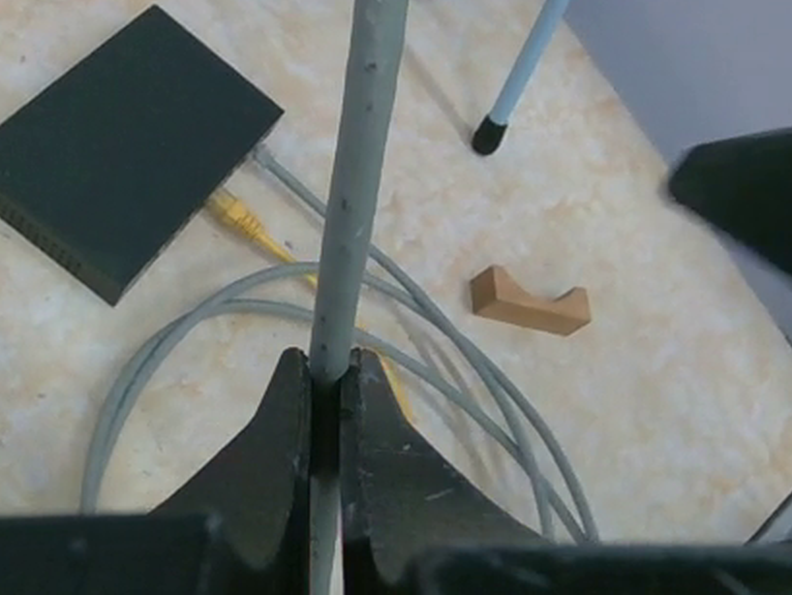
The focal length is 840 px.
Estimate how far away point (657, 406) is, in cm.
56.9
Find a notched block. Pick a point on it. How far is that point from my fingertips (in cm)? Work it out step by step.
Where the fingertips would meet: pixel (333, 371), depth ≈ 14.9 cm
Notched block: pixel (529, 301), depth ≈ 52.3 cm
Ahead = object depth - fingertip depth = 52.3 - 14.9 = 37.4 cm
Right of the fingertips ≈ 12.3 cm
Down from the fingertips ≈ 0.5 cm
Straight-line distance = √(ahead² + right² + down²) = √(37.4² + 12.3² + 0.5²) = 39.4 cm
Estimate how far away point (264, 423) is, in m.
0.108
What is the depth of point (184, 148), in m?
0.454
